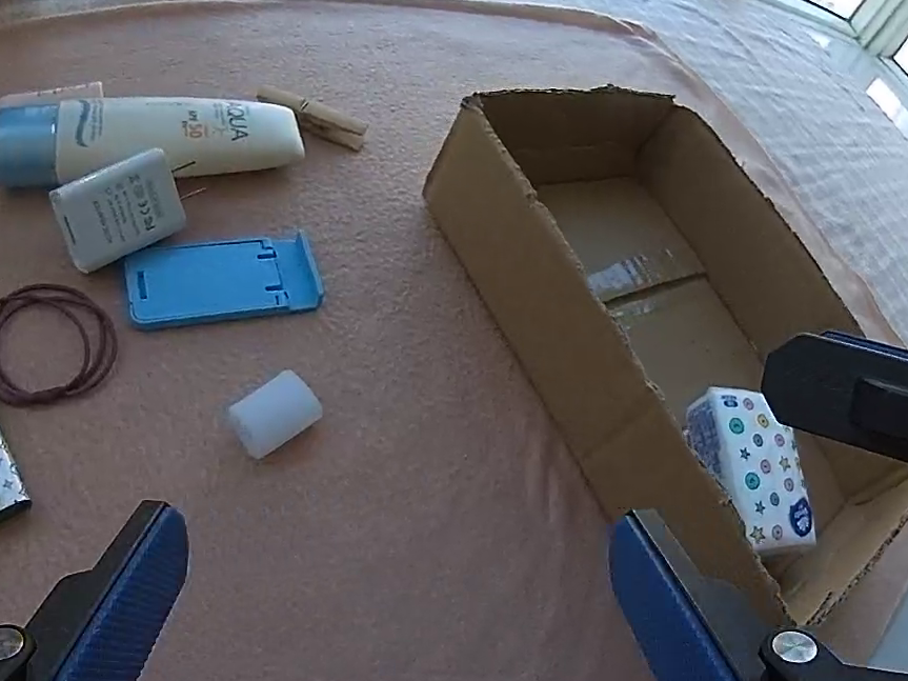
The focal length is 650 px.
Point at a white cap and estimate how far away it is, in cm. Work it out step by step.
Location: (276, 413)
Edges: (237, 438), (311, 389)
Span in pixels = sqrt((311 - 237)^2 + (438 - 389)^2) = 89 px
Physical span: about 3.2 cm
Depth = focal length * physical span / span in pixels = 650 * 3.2 / 89 = 23.4 cm
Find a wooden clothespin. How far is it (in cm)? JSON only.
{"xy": [315, 118], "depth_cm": 31.7}
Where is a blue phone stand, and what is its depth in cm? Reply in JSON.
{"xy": [223, 281], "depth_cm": 25.5}
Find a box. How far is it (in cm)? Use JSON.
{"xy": [753, 472], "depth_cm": 24.1}
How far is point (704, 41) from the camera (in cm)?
63.4
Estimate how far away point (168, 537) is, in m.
0.104
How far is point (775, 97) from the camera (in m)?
0.621
